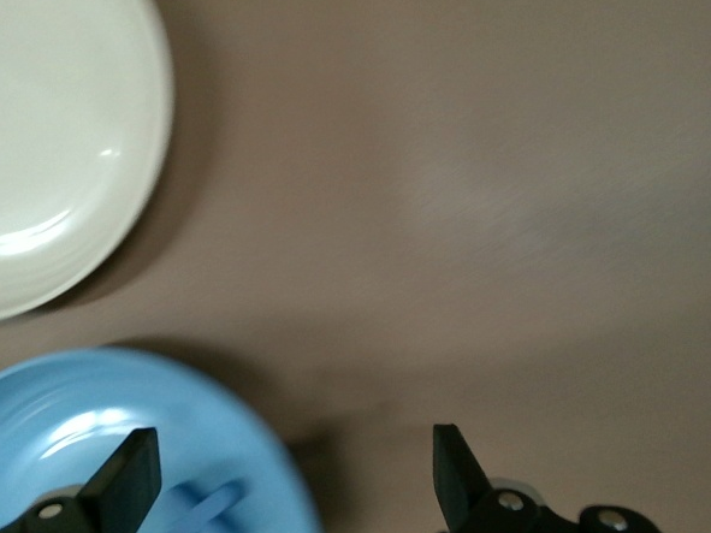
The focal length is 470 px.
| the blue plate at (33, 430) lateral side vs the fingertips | Left |
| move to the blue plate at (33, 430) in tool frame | 13.1 cm left, then 2.7 cm down, then 5.6 cm forward |
